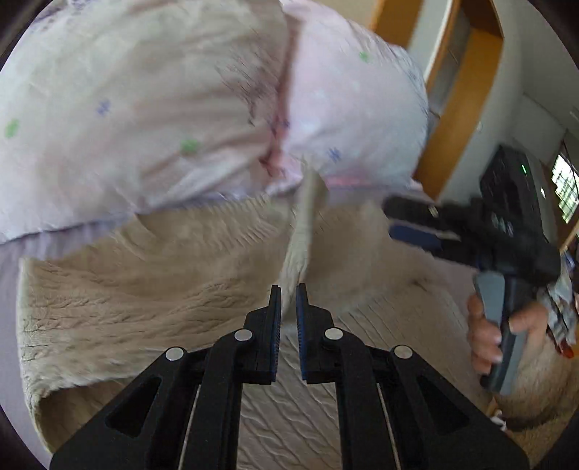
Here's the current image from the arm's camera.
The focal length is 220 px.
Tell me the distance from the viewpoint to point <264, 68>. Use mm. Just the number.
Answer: 238
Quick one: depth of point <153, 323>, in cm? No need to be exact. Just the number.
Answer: 15
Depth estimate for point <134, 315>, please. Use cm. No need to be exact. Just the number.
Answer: 14
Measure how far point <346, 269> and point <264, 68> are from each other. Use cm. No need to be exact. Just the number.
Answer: 28
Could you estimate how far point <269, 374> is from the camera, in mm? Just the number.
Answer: 65
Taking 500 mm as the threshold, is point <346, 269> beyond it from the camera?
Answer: no
